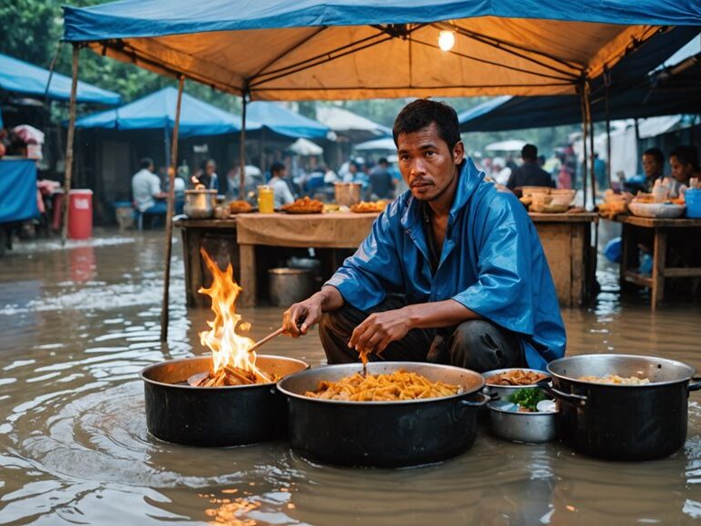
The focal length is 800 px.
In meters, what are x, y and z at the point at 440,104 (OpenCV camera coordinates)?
(0.42, -0.75, 3.76)

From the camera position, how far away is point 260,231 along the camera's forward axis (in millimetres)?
7779

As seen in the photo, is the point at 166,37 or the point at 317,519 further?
the point at 166,37

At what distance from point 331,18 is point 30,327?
3.78m

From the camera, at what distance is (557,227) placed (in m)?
7.64

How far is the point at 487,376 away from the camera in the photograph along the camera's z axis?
367 centimetres

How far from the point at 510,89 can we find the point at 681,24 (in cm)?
479

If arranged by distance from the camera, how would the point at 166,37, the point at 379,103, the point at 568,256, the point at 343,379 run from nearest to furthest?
the point at 343,379
the point at 166,37
the point at 568,256
the point at 379,103

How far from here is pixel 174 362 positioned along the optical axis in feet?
12.7

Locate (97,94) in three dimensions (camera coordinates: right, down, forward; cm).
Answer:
(-516, -343, 1639)

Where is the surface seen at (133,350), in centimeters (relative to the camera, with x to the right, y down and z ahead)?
(-158, 64, 586)

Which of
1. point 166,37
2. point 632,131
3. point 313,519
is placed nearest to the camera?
point 313,519

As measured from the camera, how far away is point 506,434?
3559mm

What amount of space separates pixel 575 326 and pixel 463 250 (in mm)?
3337

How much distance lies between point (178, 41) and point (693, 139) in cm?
1082

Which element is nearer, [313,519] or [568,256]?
[313,519]

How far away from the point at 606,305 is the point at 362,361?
487cm

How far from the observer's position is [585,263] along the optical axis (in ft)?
26.2

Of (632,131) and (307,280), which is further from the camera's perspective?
(632,131)

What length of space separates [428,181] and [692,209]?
463 centimetres

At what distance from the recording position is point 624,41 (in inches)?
252

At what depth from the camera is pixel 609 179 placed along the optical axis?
10310mm

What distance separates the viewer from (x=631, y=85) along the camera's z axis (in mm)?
9621
